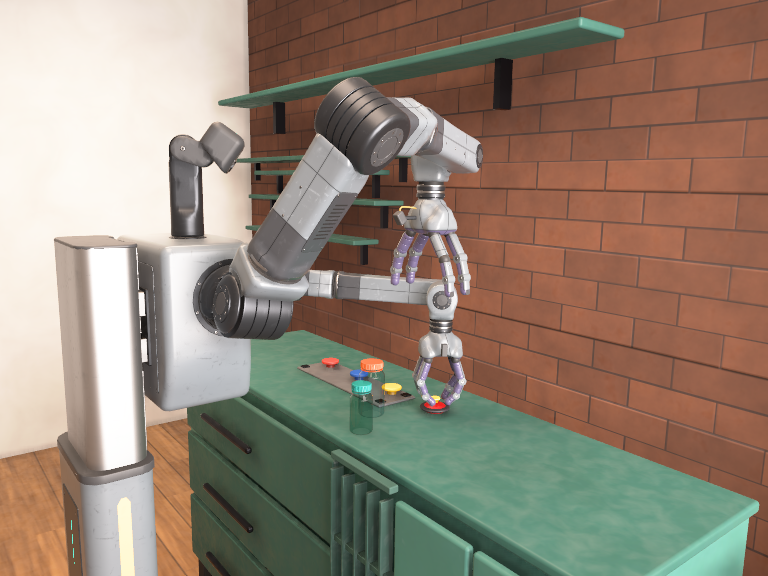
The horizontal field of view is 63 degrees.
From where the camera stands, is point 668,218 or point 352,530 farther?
point 668,218

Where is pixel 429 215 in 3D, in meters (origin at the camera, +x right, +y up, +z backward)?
(0.093, 0.148, -1.279)

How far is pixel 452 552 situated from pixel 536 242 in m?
1.40

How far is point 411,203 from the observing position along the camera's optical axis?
2.84 metres

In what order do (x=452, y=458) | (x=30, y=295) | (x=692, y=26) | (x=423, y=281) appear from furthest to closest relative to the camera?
(x=30, y=295) > (x=692, y=26) > (x=423, y=281) > (x=452, y=458)

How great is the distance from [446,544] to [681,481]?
520 millimetres

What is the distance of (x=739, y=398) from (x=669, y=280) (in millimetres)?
387

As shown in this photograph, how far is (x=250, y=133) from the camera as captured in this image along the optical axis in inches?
159.28

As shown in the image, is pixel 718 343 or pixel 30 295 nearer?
pixel 718 343

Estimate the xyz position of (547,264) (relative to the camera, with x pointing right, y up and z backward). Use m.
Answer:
(0.591, 0.085, -2.271)

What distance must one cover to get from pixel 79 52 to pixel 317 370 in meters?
2.53

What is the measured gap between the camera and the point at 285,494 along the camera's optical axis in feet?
5.44

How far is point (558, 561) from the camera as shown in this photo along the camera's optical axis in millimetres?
1009

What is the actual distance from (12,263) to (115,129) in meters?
0.92

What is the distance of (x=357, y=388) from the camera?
4.872ft

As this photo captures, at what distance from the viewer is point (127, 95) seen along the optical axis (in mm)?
3569

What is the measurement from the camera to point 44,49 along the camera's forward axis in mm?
3291

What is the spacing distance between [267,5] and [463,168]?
3011 mm

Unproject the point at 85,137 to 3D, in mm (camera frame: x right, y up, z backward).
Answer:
(-1648, 831, -3468)

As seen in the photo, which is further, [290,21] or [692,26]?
[290,21]

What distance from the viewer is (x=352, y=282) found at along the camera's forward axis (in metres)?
1.67

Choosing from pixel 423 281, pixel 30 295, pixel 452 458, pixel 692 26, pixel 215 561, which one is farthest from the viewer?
pixel 30 295

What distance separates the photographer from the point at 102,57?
3464 mm
